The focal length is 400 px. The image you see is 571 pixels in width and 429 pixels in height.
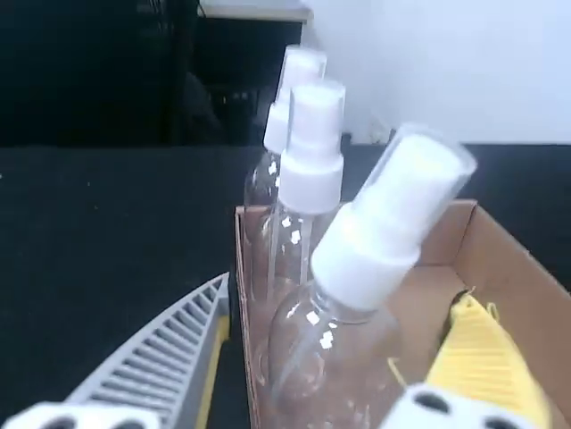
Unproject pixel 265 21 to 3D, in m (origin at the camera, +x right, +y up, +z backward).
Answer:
(-0.031, 0.639, -1.395)

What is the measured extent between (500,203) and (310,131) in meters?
0.34

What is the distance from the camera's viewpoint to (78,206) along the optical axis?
1.117 ft

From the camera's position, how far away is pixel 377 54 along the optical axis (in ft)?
4.28

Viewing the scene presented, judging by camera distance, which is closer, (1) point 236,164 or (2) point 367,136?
(1) point 236,164

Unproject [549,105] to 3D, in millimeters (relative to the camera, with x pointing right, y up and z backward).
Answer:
(495, 187, -732)

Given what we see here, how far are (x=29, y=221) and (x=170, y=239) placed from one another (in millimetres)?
112

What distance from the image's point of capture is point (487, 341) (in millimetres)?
100

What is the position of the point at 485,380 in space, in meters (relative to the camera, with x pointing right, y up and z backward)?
(0.045, -0.036, -0.086)

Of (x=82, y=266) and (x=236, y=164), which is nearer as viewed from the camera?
(x=82, y=266)

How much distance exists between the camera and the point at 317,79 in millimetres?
155

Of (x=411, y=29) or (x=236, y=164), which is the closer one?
(x=236, y=164)

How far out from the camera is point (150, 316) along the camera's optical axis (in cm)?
24.8

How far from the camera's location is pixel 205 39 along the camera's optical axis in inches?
55.22

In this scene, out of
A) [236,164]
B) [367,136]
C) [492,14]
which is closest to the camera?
[236,164]

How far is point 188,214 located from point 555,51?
73.4cm

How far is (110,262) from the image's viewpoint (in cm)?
28.7

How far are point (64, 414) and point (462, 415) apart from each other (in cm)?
6.9

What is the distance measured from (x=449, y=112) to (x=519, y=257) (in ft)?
2.84

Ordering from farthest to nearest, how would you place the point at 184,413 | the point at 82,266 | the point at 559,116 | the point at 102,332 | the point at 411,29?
the point at 411,29 > the point at 559,116 > the point at 82,266 > the point at 102,332 > the point at 184,413

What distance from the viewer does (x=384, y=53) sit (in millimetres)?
1264

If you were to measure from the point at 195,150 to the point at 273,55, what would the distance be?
1131 millimetres

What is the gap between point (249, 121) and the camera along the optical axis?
1571 mm
